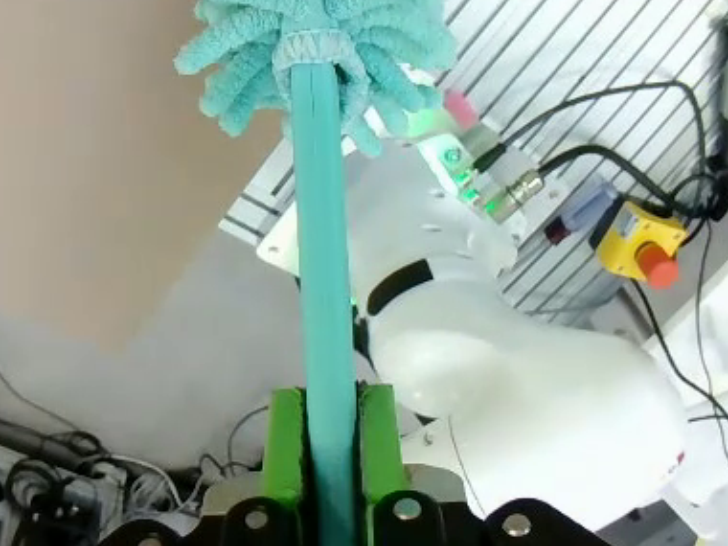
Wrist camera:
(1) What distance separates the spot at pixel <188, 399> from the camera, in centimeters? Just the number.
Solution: 185.8
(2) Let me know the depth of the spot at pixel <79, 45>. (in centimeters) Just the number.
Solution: 40.9
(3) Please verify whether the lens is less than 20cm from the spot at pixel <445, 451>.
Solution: nope
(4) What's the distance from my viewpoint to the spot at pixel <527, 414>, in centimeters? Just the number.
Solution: 39.1
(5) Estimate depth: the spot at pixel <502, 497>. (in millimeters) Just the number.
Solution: 377
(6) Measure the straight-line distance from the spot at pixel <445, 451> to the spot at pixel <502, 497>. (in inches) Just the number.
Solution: 1.7
